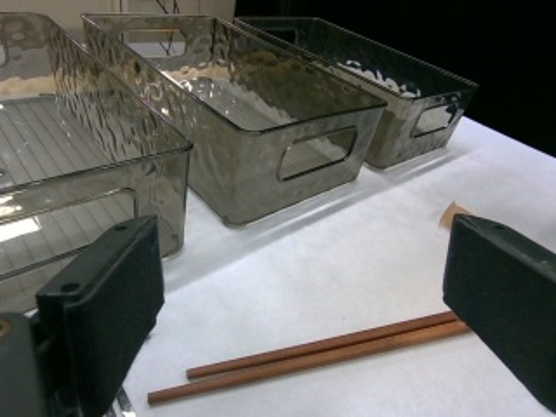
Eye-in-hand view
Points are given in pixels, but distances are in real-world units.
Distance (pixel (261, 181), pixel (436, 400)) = 16.2 cm.
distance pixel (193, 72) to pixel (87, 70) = 19.3 cm.
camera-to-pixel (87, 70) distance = 28.9 cm.
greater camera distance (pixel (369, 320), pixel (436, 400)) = Pixel (369, 320).
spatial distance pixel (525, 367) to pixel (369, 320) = 16.2 cm.
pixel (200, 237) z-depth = 25.5 cm.
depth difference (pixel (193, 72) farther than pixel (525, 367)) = 39.7 cm.
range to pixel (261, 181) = 25.6 cm.
